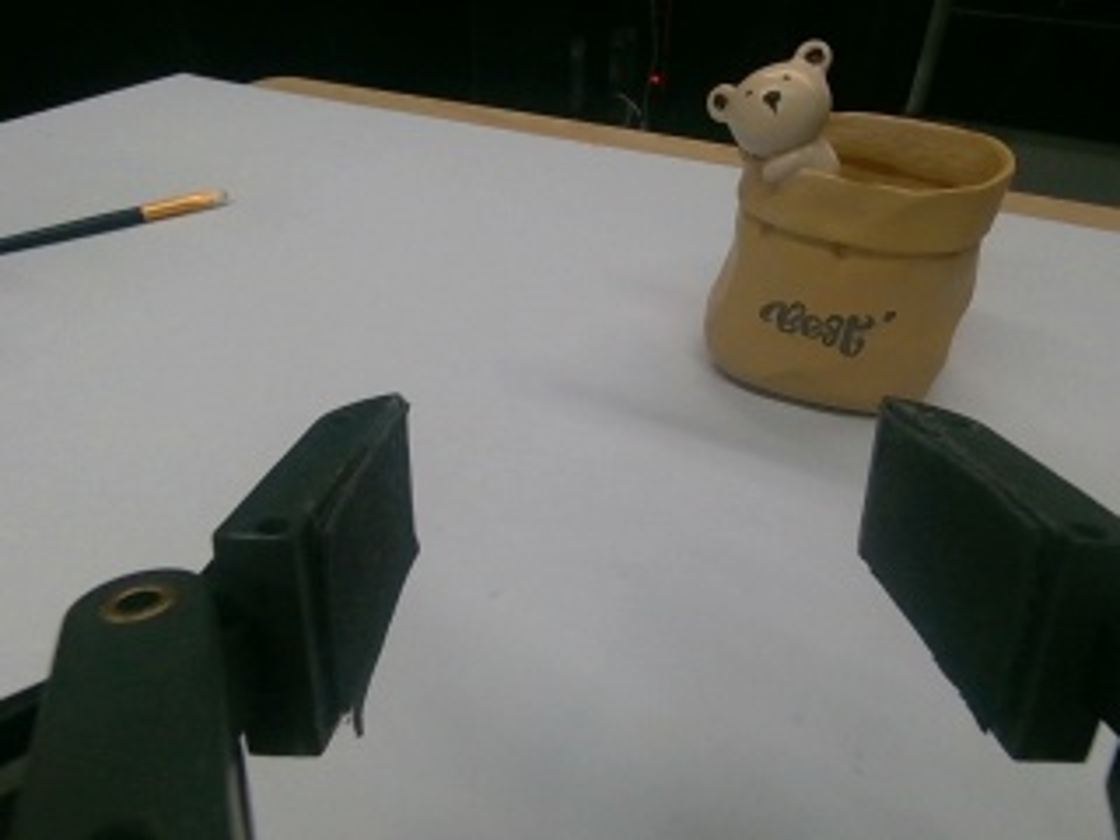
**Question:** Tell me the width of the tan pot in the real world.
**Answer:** 7.1 cm

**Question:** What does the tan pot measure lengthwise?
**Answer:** 10.2 cm

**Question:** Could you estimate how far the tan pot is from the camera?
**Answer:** 22.3 cm

